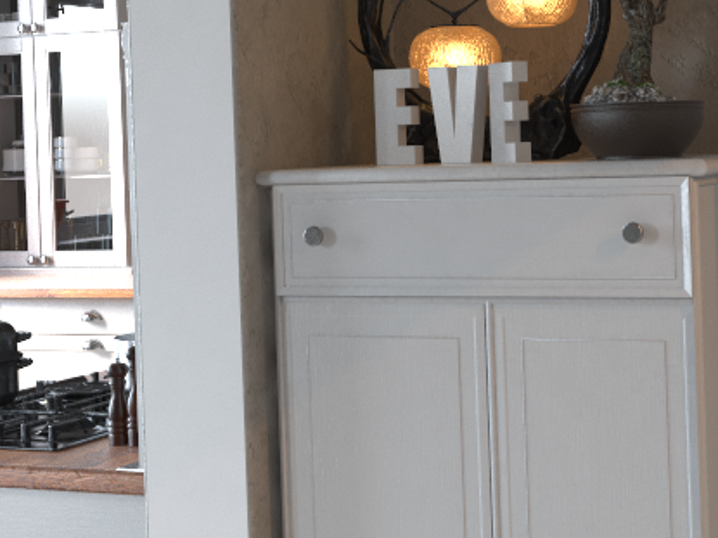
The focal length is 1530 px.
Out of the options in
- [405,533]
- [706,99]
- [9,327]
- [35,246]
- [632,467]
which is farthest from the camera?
[35,246]

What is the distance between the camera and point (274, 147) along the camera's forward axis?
2.27 meters

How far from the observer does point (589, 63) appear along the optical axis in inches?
87.7

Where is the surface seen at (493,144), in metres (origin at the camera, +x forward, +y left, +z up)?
(2.14, -0.19, 0.17)

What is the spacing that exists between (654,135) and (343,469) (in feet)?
2.10

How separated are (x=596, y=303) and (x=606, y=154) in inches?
9.2

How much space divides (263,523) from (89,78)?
411 centimetres

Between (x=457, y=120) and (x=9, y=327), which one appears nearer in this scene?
(x=457, y=120)

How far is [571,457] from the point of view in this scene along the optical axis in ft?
6.68

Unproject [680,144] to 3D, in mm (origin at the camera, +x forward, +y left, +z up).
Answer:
(2084, -442, 171)

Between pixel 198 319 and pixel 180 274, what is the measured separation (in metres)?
0.07

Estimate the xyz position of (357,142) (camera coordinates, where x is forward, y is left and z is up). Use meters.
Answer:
(2.48, 0.00, 0.20)

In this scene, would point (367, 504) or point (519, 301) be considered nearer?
point (519, 301)

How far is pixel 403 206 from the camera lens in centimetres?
212

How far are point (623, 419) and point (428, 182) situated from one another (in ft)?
1.36

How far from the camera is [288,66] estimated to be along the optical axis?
230cm

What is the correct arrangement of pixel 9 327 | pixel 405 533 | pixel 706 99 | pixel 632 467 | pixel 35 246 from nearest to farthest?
1. pixel 632 467
2. pixel 405 533
3. pixel 706 99
4. pixel 9 327
5. pixel 35 246

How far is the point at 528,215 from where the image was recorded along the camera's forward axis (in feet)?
6.65

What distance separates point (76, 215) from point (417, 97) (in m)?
3.99

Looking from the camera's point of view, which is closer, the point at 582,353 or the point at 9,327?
the point at 582,353

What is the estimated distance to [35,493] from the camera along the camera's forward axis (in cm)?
248

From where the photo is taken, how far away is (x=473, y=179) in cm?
206

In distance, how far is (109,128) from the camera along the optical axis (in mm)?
6076
